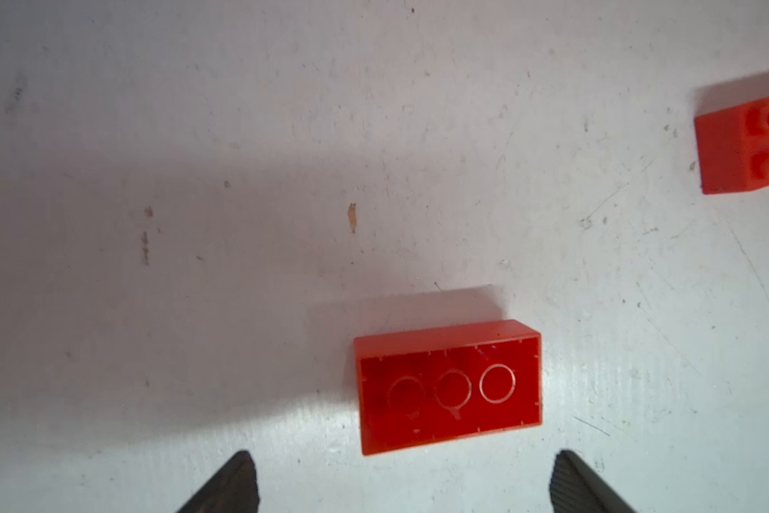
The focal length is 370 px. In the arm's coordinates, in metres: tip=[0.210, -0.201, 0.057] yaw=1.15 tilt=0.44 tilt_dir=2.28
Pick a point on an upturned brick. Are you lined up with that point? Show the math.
Upturned brick: at (446, 386)
Going straight down, the gripper lands at: (383, 422)
Offset right in the image ≈ 0.022 m
Offset up in the image ≈ 0.010 m
Image right, in the arm's axes = (cos(yaw), sin(yaw)) = (cos(1.15), sin(1.15)) = (0.408, 0.913)
Image up, in the arm's axes = (-sin(yaw), cos(yaw)) = (-0.913, 0.408)
Move = offset right * image right + offset up * image up = 0.022 * (0.408, 0.913) + 0.010 * (-0.913, 0.408) = (0.000, 0.024) m
Target = tip + move = (0.210, -0.201) + (0.000, 0.024) = (0.210, -0.177) m
Length of the move = sqrt(0.000^2 + 0.024^2) = 0.024 m
Lined up (within 0.02 m)? 0.024 >= 0.02, so no
